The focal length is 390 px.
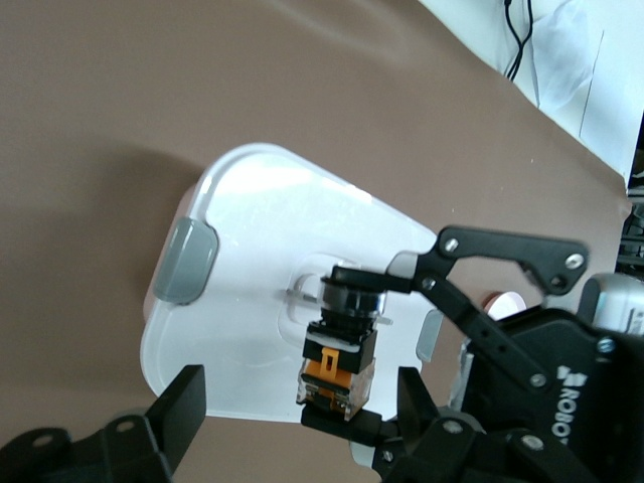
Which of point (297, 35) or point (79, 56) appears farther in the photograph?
point (297, 35)

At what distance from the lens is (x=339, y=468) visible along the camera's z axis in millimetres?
625

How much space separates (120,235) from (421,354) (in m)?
0.365

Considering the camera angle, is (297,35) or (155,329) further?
(297,35)

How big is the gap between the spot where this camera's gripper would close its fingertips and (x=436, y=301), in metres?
0.086

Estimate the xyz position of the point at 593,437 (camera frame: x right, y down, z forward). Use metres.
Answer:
(0.130, 0.093, 0.187)

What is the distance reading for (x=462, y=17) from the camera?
0.681 meters

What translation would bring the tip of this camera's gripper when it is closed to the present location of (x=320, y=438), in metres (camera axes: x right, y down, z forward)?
(0.003, 0.232, 0.429)

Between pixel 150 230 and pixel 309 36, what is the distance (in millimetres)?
322

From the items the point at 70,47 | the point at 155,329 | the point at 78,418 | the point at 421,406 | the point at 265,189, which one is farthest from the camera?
the point at 78,418

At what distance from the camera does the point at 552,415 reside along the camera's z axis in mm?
192

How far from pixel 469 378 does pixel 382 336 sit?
0.749 feet

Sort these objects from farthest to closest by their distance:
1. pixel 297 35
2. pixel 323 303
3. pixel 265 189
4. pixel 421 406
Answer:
pixel 297 35, pixel 265 189, pixel 323 303, pixel 421 406

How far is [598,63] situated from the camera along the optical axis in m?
1.021

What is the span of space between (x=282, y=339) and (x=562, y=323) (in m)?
0.233

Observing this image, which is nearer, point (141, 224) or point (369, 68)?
point (141, 224)

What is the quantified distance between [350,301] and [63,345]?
12.97 inches

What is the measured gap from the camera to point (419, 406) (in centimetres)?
12.2

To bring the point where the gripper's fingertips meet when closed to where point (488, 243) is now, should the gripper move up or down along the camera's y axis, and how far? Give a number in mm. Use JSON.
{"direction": "up", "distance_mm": 64}

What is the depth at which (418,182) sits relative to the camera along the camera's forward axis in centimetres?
65.8

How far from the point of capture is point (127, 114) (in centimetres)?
39.9

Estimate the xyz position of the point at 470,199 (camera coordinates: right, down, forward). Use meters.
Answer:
(0.279, -0.088, 0.747)

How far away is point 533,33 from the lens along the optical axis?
82.4cm

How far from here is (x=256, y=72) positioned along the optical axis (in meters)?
0.474

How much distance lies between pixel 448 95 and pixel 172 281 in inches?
23.07

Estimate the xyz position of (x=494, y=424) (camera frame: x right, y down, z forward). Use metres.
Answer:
(0.089, 0.094, 0.204)

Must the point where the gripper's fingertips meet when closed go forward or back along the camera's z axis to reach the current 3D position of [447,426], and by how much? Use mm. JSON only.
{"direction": "back", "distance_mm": 55}
